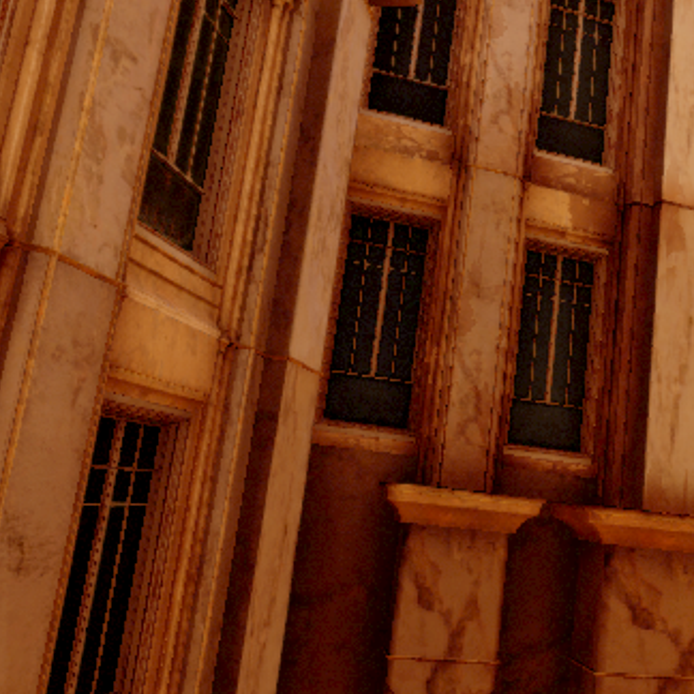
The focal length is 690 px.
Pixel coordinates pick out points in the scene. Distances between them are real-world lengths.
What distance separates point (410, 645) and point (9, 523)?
4.72m

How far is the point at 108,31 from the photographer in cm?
411

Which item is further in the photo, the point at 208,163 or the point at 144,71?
the point at 208,163

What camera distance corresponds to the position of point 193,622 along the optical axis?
540 cm

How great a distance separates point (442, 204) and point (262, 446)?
13.1ft

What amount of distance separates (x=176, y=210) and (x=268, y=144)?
1095mm

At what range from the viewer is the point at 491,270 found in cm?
806

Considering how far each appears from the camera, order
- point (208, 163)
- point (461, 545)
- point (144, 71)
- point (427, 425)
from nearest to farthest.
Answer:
point (144, 71) → point (208, 163) → point (461, 545) → point (427, 425)

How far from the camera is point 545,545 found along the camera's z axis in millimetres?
7746

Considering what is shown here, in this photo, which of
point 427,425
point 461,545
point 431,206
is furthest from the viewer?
point 431,206

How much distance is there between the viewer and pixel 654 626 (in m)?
7.10

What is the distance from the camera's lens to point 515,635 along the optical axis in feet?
24.7

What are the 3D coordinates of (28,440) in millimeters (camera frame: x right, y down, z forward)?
(-1564, 481, 3729)

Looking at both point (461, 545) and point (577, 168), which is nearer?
point (461, 545)

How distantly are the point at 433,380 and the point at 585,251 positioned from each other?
106 inches

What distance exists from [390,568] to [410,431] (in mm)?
1552

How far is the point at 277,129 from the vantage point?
6170 millimetres

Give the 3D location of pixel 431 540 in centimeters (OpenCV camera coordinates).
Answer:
(95, 211, 728)

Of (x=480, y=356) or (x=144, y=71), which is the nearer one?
(x=144, y=71)

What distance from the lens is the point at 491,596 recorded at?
7205 millimetres

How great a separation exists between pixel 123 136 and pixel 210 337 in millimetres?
1762

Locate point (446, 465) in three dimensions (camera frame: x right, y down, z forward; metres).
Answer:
(1.16, 1.35, 7.60)

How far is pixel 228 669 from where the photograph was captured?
559 centimetres
